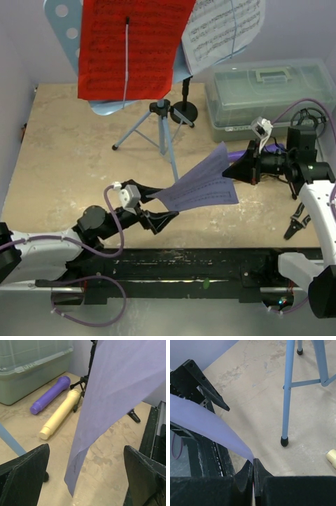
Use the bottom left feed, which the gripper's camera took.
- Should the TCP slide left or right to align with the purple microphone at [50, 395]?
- Left.
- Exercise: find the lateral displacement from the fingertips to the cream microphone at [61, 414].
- Left 8.5 cm.
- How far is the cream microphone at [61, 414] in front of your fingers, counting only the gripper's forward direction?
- 22.1 cm.
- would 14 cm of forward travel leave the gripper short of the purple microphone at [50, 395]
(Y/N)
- Y.
